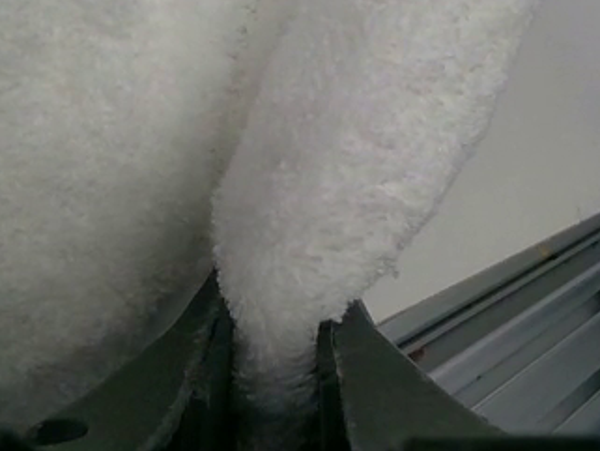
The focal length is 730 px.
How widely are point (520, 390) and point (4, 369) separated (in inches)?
6.95

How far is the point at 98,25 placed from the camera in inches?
5.43

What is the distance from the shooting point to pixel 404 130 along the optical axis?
123 mm

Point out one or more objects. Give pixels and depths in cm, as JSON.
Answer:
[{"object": "metal rail", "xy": [595, 268], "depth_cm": 28.5}]

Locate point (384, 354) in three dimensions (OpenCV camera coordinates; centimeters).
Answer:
(1.2, 1.7, 10.1)

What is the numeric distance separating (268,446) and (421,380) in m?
0.036

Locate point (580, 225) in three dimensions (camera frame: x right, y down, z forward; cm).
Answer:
(10.8, 0.0, 27.8)

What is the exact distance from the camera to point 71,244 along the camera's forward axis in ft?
0.441

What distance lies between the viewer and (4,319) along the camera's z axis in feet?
0.425

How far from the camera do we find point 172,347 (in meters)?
0.105

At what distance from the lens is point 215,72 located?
0.492 ft

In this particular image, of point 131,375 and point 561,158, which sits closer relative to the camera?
point 131,375

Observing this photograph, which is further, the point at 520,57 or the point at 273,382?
the point at 520,57

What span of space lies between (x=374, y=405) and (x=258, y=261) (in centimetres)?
4.1

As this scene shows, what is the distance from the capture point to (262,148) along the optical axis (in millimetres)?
127

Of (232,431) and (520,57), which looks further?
(520,57)

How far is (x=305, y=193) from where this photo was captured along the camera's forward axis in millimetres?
120

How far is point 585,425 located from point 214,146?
0.203 meters
